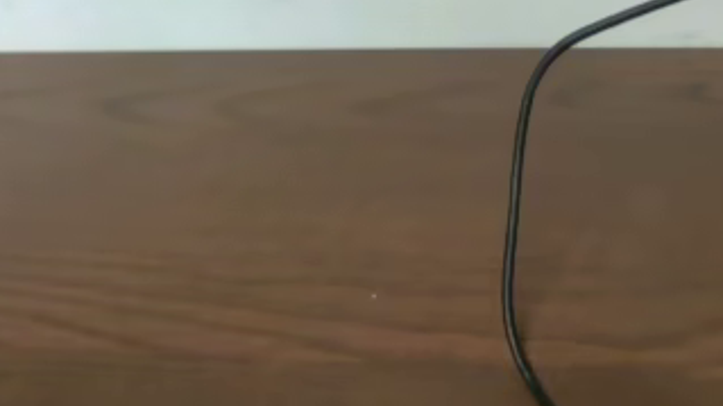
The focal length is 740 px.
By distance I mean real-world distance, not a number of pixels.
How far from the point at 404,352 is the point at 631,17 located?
360mm

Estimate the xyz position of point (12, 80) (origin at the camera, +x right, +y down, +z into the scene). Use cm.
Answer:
(-28.5, -10.1, 65.2)

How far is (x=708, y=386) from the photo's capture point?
11.07 inches

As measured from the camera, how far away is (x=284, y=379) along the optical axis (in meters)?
0.32

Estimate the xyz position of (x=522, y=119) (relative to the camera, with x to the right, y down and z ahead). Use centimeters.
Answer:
(10.2, -5.3, 45.5)

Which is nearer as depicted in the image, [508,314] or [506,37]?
[508,314]

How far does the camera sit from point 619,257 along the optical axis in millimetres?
357

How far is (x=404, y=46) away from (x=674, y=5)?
21.9 centimetres

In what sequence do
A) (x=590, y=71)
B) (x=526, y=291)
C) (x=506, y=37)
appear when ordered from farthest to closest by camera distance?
1. (x=506, y=37)
2. (x=590, y=71)
3. (x=526, y=291)

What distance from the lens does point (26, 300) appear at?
395 millimetres

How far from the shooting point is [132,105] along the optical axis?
1.919 feet

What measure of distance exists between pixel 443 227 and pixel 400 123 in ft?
0.42

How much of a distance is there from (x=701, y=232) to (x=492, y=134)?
157 mm

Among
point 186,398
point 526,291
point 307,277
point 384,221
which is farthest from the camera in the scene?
point 384,221

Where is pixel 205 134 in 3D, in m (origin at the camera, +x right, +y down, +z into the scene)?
(-0.105, -0.047, 0.526)

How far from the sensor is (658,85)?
1.669 ft

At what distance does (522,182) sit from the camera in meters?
0.42

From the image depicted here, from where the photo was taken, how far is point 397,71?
57.9 cm

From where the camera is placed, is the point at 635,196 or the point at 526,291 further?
the point at 635,196

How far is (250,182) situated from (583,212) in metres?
0.20

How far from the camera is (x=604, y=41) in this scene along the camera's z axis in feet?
1.90

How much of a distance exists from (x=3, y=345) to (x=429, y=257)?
20.6 cm

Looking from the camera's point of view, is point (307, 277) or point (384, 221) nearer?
point (307, 277)
